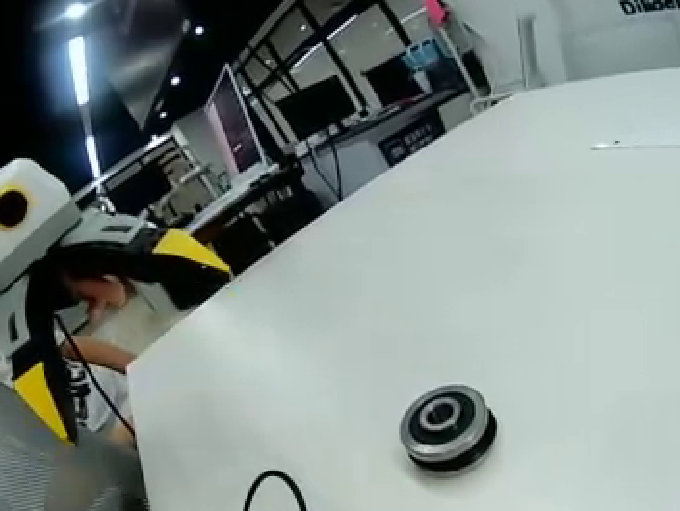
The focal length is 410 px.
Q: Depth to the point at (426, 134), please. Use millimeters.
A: about 2338 mm
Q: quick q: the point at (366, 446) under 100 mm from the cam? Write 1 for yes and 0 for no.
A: 0
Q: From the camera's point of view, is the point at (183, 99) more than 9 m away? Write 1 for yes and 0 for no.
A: 0
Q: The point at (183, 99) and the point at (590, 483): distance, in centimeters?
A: about 592.5 cm
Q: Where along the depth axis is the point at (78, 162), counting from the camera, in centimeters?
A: about 460.0 cm
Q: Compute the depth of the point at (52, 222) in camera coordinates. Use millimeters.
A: about 217 mm
